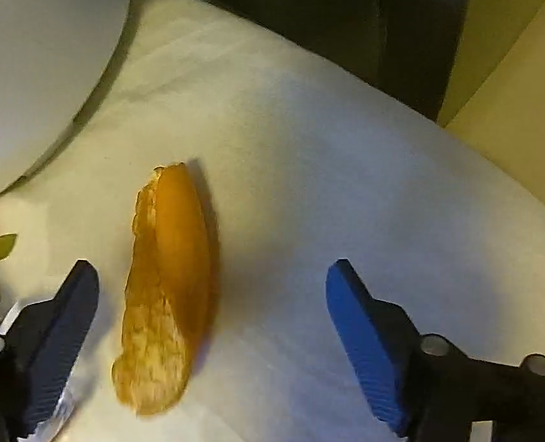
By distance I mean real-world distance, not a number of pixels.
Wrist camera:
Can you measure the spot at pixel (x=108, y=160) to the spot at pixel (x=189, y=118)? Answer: Roughly 1.7 inches in a straight line.
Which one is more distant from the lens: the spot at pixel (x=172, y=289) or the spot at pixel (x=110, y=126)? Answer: That's the spot at pixel (x=110, y=126).
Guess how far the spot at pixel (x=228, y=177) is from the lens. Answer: The spot at pixel (x=228, y=177) sits about 6.1 inches away.
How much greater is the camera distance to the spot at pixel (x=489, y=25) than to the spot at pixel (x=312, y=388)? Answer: It's 5.1 inches deeper.
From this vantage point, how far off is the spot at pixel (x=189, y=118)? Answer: It's roughly 6.5 inches from the lens.
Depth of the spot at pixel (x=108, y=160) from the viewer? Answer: It's about 6.7 inches away.
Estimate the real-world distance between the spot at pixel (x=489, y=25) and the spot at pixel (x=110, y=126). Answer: About 11.5 inches apart.
